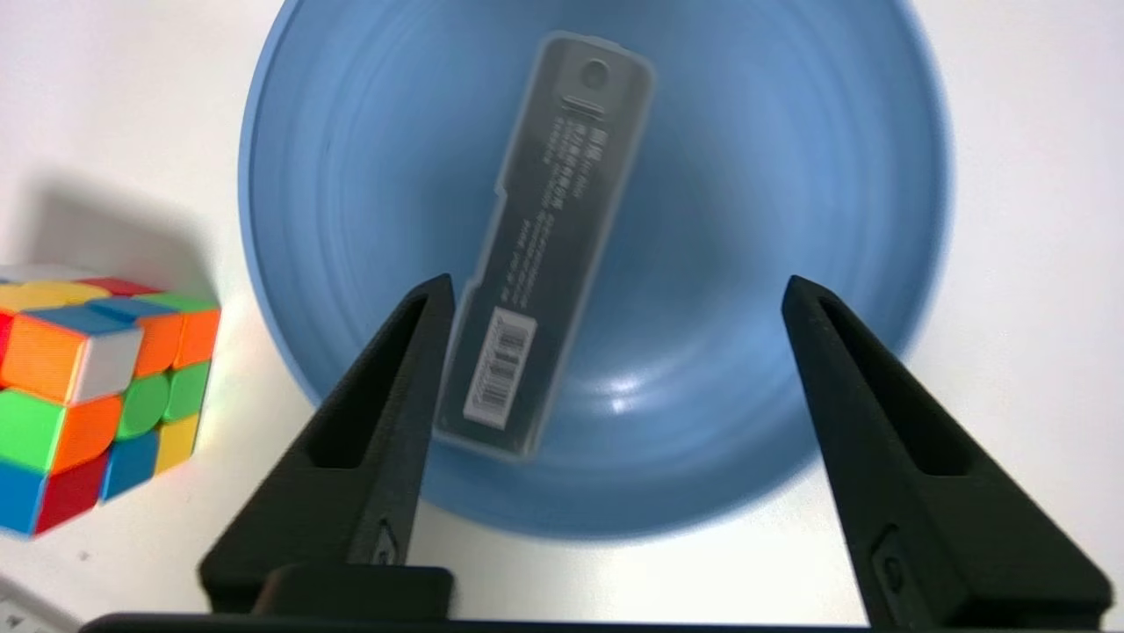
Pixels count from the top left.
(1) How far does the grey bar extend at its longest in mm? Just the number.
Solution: 127
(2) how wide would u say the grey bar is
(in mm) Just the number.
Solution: 34
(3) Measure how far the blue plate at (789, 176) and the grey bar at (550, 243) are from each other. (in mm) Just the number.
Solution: 82
